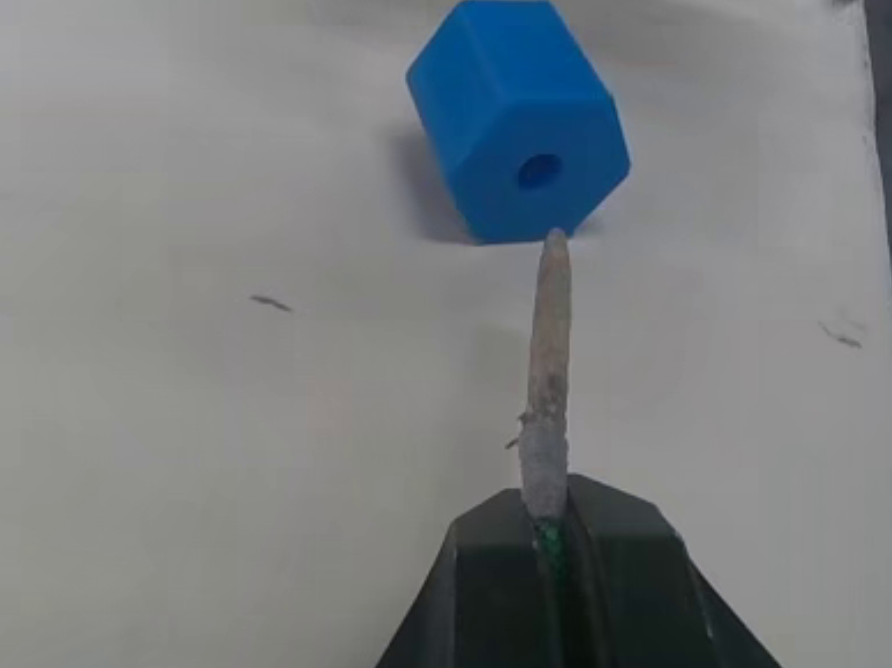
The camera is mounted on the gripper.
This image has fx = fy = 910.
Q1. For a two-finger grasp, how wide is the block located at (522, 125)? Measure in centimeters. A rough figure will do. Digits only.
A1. 3

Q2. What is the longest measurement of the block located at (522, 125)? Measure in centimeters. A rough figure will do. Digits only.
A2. 4

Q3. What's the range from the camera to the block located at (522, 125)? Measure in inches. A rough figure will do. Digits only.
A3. 6

